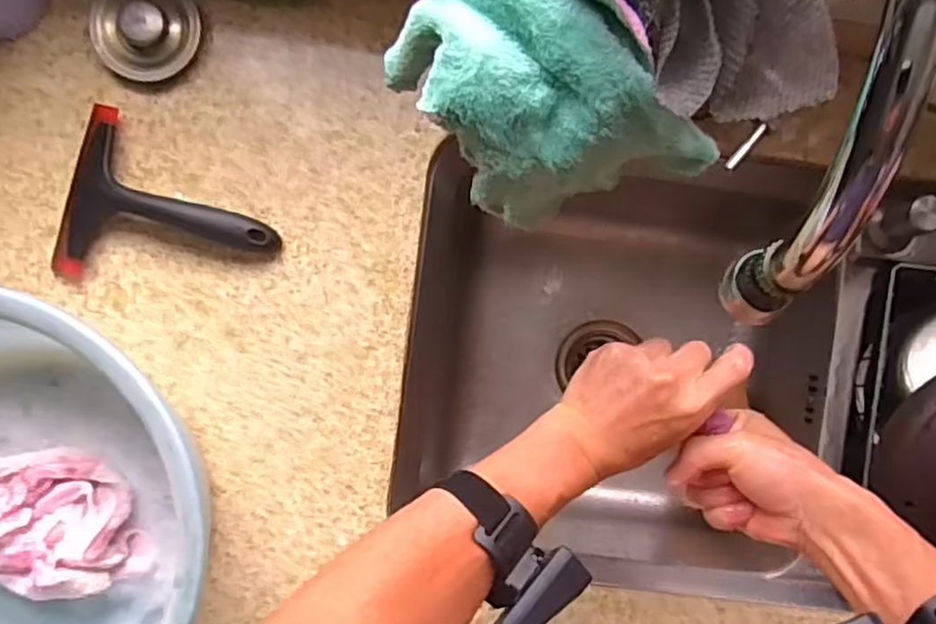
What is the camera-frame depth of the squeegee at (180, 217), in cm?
54.9
